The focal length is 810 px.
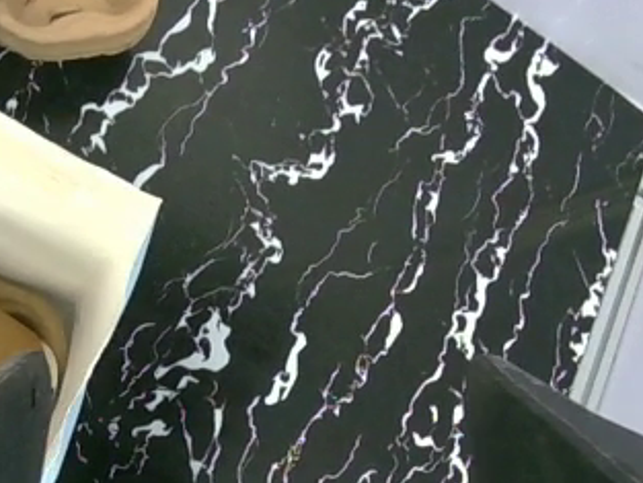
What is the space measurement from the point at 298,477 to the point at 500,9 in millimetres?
400

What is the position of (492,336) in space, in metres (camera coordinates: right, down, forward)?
(0.123, 0.069, 0.593)

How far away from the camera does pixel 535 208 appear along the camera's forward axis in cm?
63.2

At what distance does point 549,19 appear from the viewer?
0.655 m

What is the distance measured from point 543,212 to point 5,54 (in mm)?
406

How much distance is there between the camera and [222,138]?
0.542m

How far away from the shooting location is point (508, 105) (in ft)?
2.108

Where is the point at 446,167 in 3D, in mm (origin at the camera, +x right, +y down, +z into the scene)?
(92, -55, 608)

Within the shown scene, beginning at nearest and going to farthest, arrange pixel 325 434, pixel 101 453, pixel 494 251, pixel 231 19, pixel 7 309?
pixel 7 309, pixel 101 453, pixel 325 434, pixel 231 19, pixel 494 251

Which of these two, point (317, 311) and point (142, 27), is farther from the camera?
point (317, 311)

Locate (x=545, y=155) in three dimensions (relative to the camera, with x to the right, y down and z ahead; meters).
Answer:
(0.175, -0.067, 0.647)

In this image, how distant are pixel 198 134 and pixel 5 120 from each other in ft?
1.007

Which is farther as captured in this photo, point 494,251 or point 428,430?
point 494,251

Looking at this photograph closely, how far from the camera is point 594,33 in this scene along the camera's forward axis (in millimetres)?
648

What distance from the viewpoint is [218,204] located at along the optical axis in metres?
0.531

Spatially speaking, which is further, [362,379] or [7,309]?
[362,379]

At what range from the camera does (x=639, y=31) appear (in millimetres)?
627

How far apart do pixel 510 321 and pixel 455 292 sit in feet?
0.164

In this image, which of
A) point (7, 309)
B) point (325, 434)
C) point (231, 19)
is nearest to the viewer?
point (7, 309)

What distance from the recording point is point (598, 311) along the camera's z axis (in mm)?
637

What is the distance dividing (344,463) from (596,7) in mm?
386

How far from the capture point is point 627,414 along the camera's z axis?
0.622 metres

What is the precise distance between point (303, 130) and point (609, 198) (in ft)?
0.871
